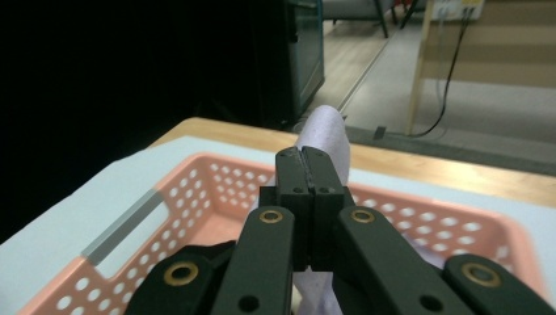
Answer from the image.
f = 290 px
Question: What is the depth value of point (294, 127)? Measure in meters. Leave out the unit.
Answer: 1.630

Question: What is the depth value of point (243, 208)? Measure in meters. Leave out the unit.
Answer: 0.324

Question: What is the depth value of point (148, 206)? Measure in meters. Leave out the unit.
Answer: 0.261

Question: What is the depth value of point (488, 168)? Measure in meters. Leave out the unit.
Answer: 0.375

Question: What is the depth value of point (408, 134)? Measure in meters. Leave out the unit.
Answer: 1.511

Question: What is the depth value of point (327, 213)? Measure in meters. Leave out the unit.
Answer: 0.080

